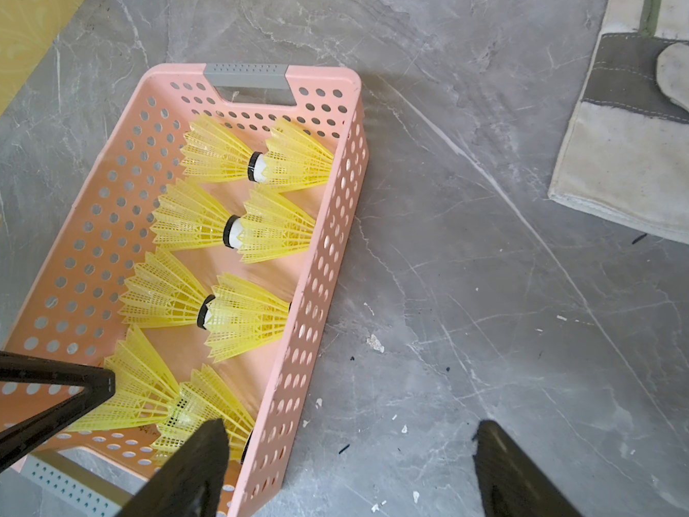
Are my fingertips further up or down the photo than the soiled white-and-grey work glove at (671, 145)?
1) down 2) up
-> 1) down
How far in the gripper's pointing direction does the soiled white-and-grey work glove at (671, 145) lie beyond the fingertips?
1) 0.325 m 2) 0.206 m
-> 2) 0.206 m
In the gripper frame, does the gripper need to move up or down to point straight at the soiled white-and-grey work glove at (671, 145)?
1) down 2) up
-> 2) up
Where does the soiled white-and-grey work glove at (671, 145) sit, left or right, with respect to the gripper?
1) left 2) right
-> 2) right
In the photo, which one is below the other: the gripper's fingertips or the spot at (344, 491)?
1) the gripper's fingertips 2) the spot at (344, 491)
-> 2) the spot at (344, 491)
